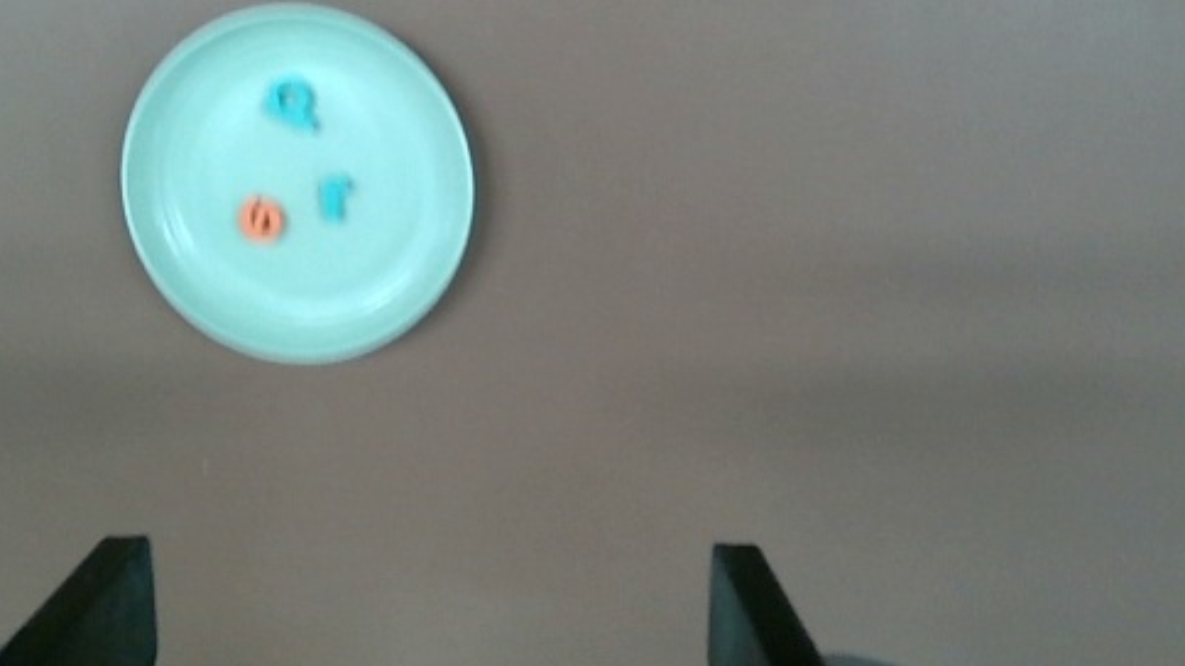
**Question:** Compute the depth of the green plate in camera coordinates. Answer in a sentence.
**Answer:** The depth is 540 millimeters.

**Question:** need width of the green plate
Tell me briefly.
**Answer:** 198 millimeters or so.

